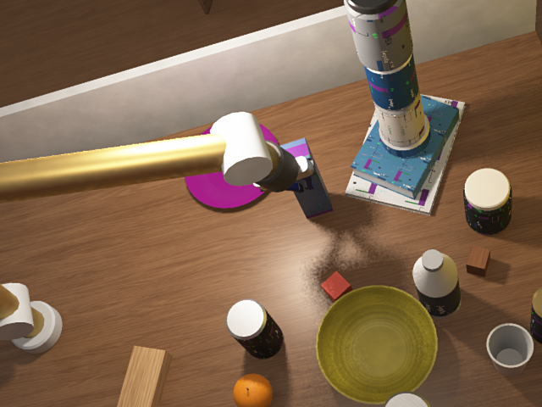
Give the depth of the cube at (336, 287) relative to the camera.
It's about 1.39 m away.
Give the depth of the bottle at (437, 284) relative to the camera.
It's about 1.24 m away.
Give the depth of the block at (478, 260) relative to the camera.
It's about 1.34 m away.
Give the depth of the spot at pixel (525, 74) relative to the camera.
It's about 1.51 m away.
Give the depth of the jar at (488, 201) relative to the camera.
It's about 1.31 m away.
Give the depth of the spot at pixel (288, 182) relative to the camera.
It's about 1.23 m away.
